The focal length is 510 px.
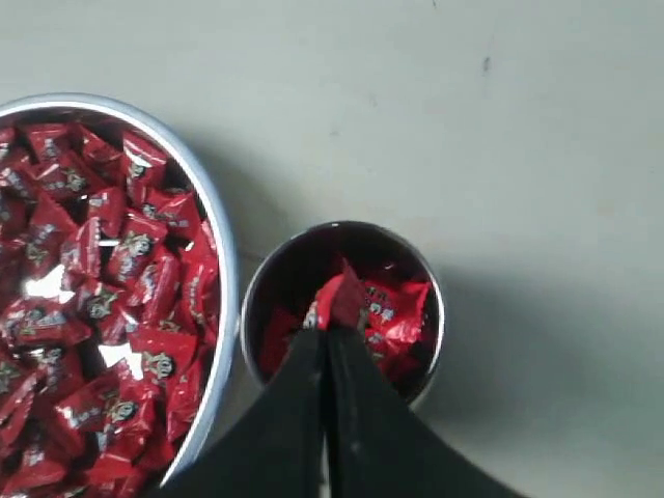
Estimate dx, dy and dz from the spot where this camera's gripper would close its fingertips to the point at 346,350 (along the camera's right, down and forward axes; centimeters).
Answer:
(0.4, -0.8, -1.8)

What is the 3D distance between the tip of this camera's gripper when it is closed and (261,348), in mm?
59

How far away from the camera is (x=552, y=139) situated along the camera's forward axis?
0.789 ft

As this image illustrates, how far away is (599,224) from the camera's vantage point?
0.226 meters

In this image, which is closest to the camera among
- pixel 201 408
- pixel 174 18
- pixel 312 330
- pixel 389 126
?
pixel 312 330

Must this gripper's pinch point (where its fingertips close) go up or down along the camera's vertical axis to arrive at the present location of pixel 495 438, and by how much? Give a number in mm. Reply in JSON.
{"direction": "down", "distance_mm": 55}

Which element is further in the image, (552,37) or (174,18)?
(174,18)

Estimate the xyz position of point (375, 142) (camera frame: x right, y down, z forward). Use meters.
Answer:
(0.023, -0.044, 0.261)

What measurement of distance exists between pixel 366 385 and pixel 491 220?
166 millimetres

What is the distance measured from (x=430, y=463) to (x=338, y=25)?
0.852 ft

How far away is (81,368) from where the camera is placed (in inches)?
9.91

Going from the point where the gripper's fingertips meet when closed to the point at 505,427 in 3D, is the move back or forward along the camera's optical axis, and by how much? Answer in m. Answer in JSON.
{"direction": "forward", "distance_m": 0.094}

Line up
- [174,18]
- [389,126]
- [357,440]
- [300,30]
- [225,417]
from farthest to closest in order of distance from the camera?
[174,18]
[300,30]
[389,126]
[225,417]
[357,440]

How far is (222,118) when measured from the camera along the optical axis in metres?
0.285

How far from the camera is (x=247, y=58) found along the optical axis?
292 mm

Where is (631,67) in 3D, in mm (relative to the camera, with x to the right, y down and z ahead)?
(140, -75, 241)

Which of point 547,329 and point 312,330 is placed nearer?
point 312,330

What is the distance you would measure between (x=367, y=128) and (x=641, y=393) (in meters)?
0.168

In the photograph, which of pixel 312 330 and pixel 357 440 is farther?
pixel 312 330

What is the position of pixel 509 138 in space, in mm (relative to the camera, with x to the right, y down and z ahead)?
(86, -43, 245)

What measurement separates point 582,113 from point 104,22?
28.2cm

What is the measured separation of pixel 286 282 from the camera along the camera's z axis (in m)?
0.184

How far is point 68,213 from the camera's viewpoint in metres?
0.271

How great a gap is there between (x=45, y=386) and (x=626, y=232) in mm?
270

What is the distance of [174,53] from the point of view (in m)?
0.304

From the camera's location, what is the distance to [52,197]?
0.886ft

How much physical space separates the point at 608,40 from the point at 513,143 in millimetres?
67
